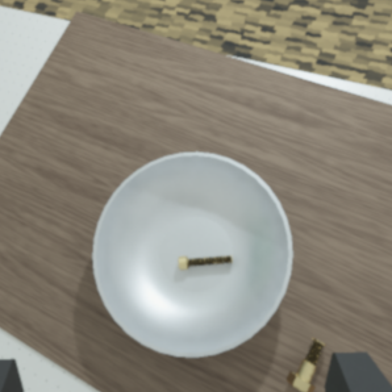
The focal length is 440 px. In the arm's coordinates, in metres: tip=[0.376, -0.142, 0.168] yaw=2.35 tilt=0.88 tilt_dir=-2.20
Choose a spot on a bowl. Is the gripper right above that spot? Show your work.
Bowl: pixel (192, 225)
Going straight down, the gripper lands at: (244, 337)
Error right in the image ≈ -0.042 m
Error up in the image ≈ 0.097 m
Image right, in the arm's axes = (cos(yaw), sin(yaw)) = (cos(2.35), sin(2.35)) = (-0.703, 0.711)
Image up, in the arm's axes = (-sin(yaw), cos(yaw)) = (-0.711, -0.703)
Move = error right × image right + error up × image up = -0.042 × (-0.703, 0.711) + 0.097 × (-0.711, -0.703) = (-0.039, -0.098) m
New position = tip + move = (0.376, -0.142) + (-0.039, -0.098) = (0.337, -0.240) m
Distance to move = √((-0.039)² + (-0.098)²) = 0.105 m
Lined up (within 0.02 m)? 0.105 ≥ 0.02, so no
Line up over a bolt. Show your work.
Bolt: pixel (307, 370)
Going straight down, the gripper lands at: (244, 337)
Error right in the image ≈ 0.045 m
Error up in the image ≈ -0.025 m
Image right, in the arm's axes = (cos(yaw), sin(yaw)) = (cos(2.35), sin(2.35)) = (-0.703, 0.711)
Image up, in the arm's axes = (-sin(yaw), cos(yaw)) = (-0.711, -0.703)
Move = error right × image right + error up × image up = 0.045 × (-0.703, 0.711) + (-0.025) × (-0.711, -0.703) = (-0.014, 0.050) m
New position = tip + move = (0.376, -0.142) + (-0.014, 0.050) = (0.362, -0.092) m
Distance to move = √((-0.014)² + 0.050²) = 0.052 m
Already lined up (within 0.02 m)? 0.052 ≥ 0.02, so no
